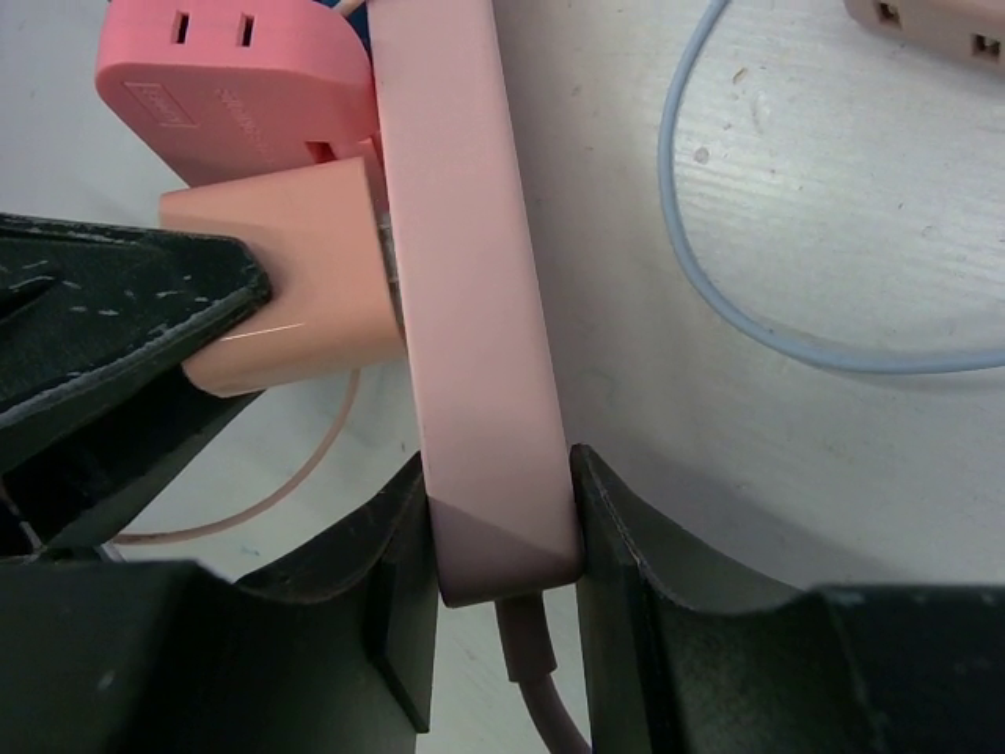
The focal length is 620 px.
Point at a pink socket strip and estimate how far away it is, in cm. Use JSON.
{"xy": [487, 399], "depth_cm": 11.4}
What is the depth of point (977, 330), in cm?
11.8
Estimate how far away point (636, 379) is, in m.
0.161
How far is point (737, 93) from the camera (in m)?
0.141
